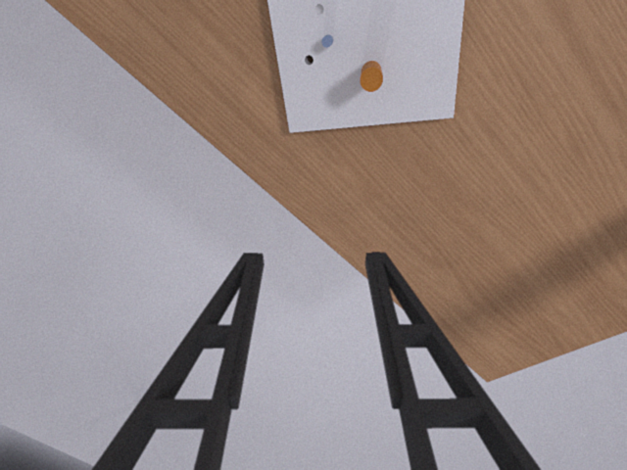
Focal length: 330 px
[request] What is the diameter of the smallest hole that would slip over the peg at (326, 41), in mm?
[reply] 8
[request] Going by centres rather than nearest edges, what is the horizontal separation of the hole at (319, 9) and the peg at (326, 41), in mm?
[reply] 23
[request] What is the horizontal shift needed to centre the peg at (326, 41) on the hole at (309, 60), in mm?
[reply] 22
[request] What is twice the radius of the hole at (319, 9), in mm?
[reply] 7
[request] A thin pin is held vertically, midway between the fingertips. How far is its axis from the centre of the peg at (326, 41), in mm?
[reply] 43
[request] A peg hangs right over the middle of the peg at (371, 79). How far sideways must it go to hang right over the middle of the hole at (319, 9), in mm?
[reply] 64
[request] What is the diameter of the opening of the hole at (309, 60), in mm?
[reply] 8
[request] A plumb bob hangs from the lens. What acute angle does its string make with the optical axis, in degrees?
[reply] 35
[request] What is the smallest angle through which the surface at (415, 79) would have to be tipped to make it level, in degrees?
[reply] 0
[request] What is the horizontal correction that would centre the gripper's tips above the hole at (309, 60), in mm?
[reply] 44
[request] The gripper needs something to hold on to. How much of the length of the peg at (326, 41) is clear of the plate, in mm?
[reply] 12
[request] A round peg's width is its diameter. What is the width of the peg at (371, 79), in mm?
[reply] 18
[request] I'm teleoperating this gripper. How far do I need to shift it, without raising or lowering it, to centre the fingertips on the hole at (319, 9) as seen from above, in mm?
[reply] 66
